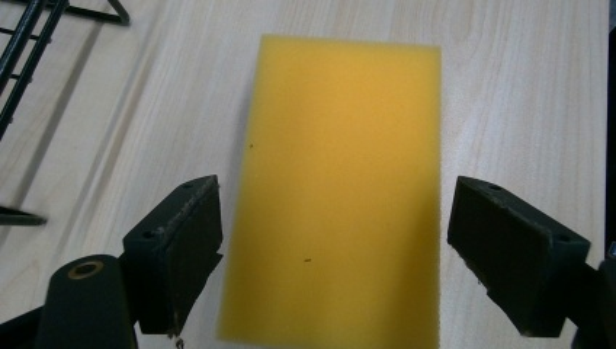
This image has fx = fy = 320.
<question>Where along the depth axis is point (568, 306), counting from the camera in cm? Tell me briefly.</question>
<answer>About 7 centimetres.</answer>
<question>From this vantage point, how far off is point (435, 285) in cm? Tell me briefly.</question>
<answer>Estimated at 10 centimetres.</answer>
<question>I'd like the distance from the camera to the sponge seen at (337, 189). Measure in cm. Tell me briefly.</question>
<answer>Looks like 11 centimetres.</answer>
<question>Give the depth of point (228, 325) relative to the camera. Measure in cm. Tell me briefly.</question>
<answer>That's 10 centimetres.</answer>
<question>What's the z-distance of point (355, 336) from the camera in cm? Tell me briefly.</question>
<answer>Maybe 10 centimetres.</answer>
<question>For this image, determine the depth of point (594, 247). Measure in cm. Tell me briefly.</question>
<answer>Roughly 13 centimetres.</answer>
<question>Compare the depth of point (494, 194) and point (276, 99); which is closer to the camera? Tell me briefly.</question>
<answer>Point (494, 194), by the look of it.</answer>
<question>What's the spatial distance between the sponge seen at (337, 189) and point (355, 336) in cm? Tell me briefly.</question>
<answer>Roughly 5 centimetres.</answer>
